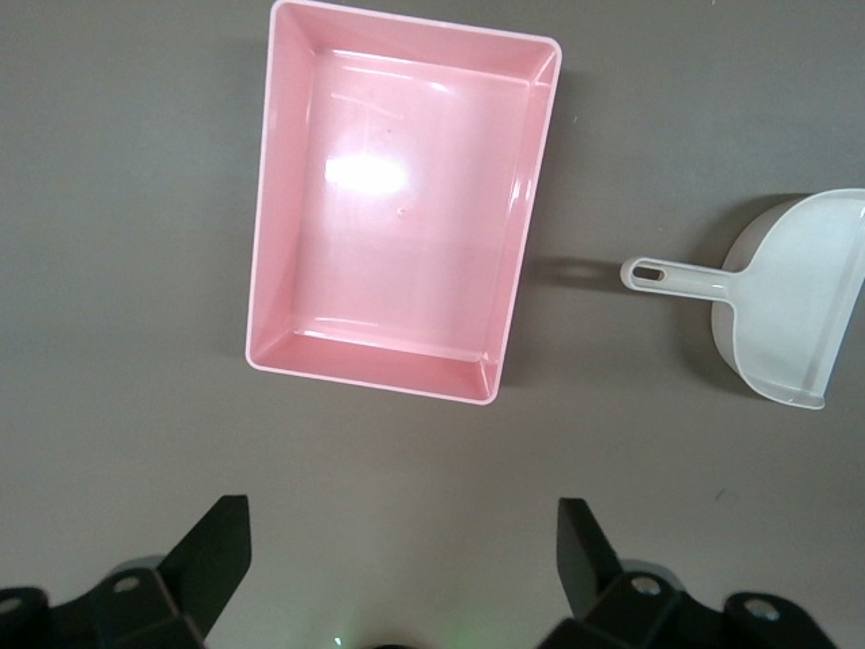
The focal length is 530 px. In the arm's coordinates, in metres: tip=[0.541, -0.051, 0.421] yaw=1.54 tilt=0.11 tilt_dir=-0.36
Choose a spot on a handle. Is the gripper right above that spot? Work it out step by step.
Handle: at (685, 277)
Spot straight below the gripper: (441, 313)
Offset right in the image ≈ 0.235 m
Offset up in the image ≈ 0.041 m
Image right, in the arm's axes = (cos(yaw), sin(yaw)) = (cos(1.54), sin(1.54)) = (0.031, 1.000)
Image up, in the arm's axes = (-sin(yaw), cos(yaw)) = (-1.000, 0.031)
Move = offset right × image right + offset up × image up = 0.235 × (0.031, 1.000) + 0.041 × (-1.000, 0.031) = (-0.034, 0.236) m
New position = tip + move = (0.541, -0.051) + (-0.034, 0.236) = (0.507, 0.185) m
Length of the move = √((-0.034)² + 0.236²) = 0.238 m
Lined up (within 0.02 m)? 0.238 ≥ 0.02, so no
